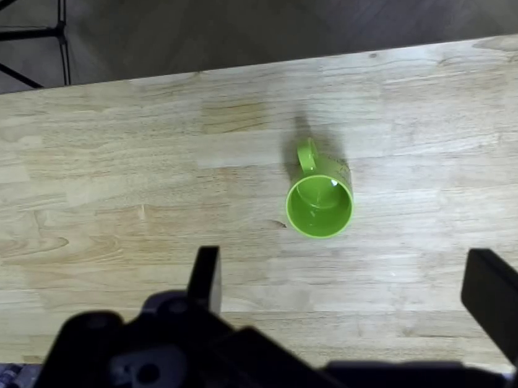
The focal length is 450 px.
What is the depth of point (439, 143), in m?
0.605
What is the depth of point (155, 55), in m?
1.446
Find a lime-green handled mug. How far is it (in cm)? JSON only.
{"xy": [319, 203], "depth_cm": 65.2}
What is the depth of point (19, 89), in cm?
158.1
